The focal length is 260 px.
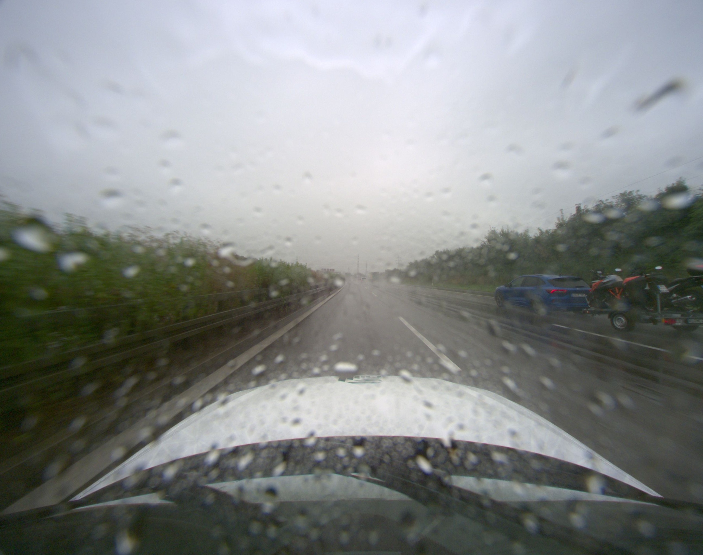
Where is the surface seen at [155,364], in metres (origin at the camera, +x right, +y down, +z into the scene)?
(-3.14, 1.37, 4.10)

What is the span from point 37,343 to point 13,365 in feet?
0.94

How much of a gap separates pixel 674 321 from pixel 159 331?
1024cm

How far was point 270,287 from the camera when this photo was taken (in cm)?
996

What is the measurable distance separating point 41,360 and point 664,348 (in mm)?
9706

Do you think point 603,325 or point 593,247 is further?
point 593,247

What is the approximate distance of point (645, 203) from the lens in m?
19.3

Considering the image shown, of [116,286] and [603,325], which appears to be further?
[603,325]

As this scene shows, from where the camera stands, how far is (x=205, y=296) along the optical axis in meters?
5.58

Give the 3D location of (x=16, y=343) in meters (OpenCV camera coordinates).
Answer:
(-3.17, 0.62, 2.45)

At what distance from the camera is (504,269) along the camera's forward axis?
33.9 m

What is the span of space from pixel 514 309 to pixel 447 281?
3870cm

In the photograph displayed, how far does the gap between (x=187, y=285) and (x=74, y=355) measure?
2114 mm

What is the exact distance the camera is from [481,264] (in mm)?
42704

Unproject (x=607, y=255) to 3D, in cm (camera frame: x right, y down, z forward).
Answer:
(2090, -164, 2193)

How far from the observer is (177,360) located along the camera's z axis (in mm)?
4456

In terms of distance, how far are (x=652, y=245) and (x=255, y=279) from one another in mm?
25179

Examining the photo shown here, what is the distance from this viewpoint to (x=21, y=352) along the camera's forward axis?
2.50 metres

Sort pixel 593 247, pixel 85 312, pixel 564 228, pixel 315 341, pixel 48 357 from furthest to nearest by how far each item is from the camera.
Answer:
pixel 564 228, pixel 593 247, pixel 315 341, pixel 85 312, pixel 48 357

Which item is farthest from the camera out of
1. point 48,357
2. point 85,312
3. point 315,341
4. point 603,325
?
point 603,325

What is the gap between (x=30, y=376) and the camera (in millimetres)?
2524

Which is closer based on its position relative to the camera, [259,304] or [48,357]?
[48,357]

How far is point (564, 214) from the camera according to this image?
1088 inches
